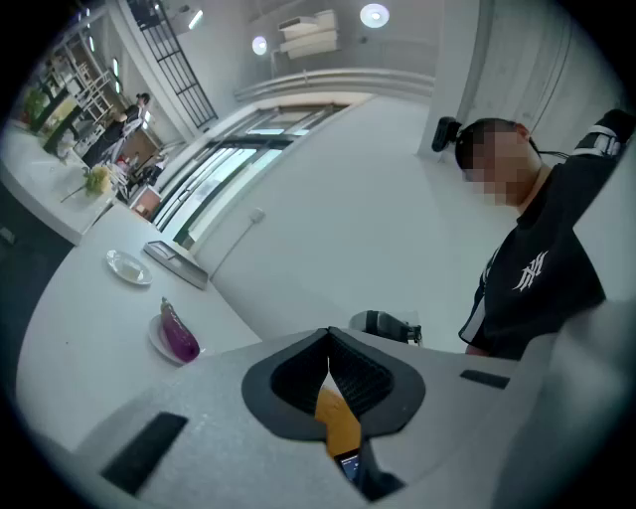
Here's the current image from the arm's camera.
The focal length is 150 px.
Prompt: Which is closer to where the photo was taken from, the spot at <234, 201> or the spot at <331, 261>?
Response: spot at <331, 261>

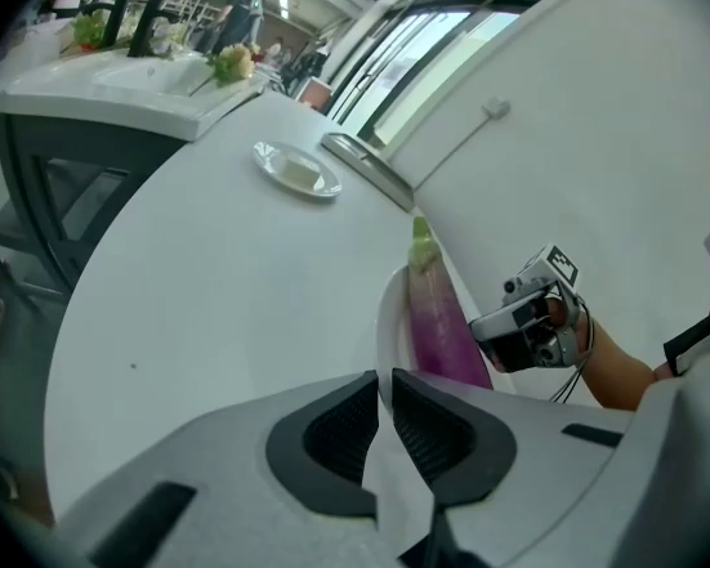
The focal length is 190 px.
Prompt: Which is closer to where the photo was taken from, the spot at <206, 320> or the spot at <454, 226>?
Response: spot at <206, 320>

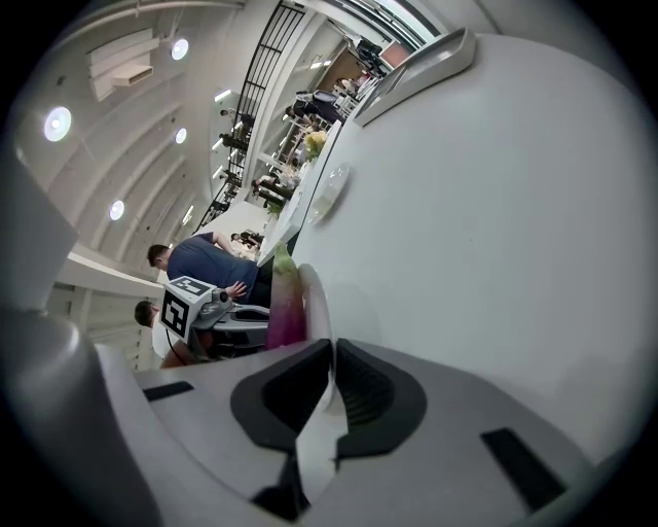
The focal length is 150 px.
Prompt: Which is closer to where the photo was taken from, the spot at <345, 159> or the spot at <372, 293>?
Response: spot at <372, 293>

